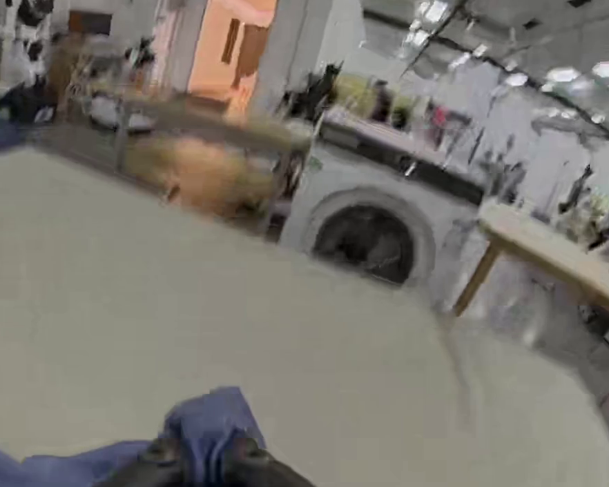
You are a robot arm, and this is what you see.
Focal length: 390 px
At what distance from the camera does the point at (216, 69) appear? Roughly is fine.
Approx. 595 cm.
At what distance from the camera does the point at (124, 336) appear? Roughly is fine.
Approx. 46 cm.
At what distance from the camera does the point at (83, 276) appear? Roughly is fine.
Approx. 54 cm.
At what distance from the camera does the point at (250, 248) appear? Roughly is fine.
Approx. 85 cm.
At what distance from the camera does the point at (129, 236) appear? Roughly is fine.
Approx. 70 cm.
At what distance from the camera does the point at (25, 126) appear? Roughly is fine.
Approx. 285 cm.
